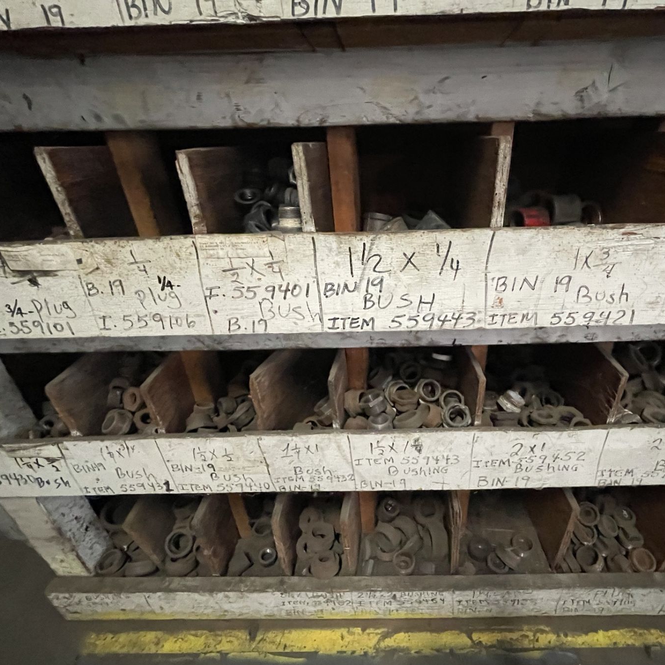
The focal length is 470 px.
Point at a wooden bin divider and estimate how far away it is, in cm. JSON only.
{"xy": [87, 190], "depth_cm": 62.2}
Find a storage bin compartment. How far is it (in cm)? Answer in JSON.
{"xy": [604, 172], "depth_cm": 72.5}
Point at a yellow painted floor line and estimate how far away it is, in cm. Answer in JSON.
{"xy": [386, 639], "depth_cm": 87.5}
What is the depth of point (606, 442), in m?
0.719
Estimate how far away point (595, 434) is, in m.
0.711
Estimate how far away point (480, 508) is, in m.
1.006
